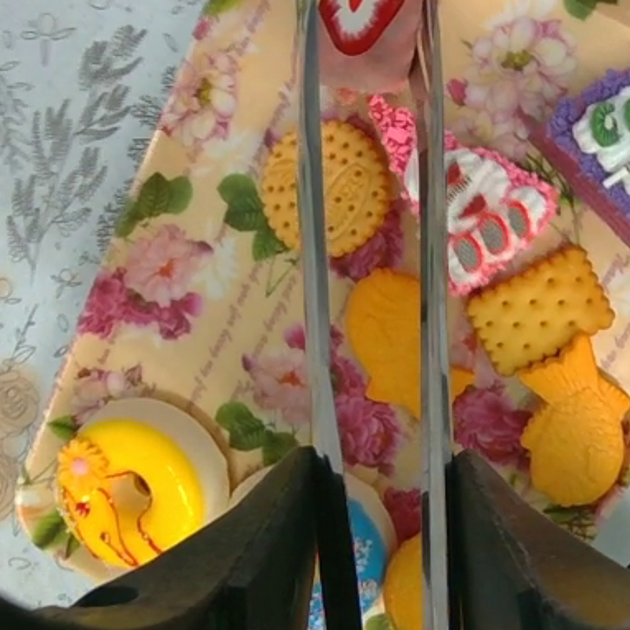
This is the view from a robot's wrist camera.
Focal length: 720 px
In the picture, is moving to the square cookie at (538, 304) from the centre a move away from or towards the right edge?
Answer:
towards
Which way, right or left in the camera view, would the square cookie at (538, 304) need to slide to close the horizontal gap with the yellow donut?
Answer:
left
Discarding the one that sits lower in the picture, which of the round cookie at (352, 185) or the yellow donut is kept?
Answer:
the round cookie
If you numbered the yellow donut and the round cookie at (352, 185) from right to left, which would get number 1: the yellow donut or the round cookie at (352, 185)?
Answer:
the round cookie
Laying a cloth over one half of the frame, left or right, which half leaves the part of the floral tray at (164, 279) covered?
Answer:
left
If only the left half of the picture were kept, would the fish-shaped biscuit be cropped out?
Answer:
yes
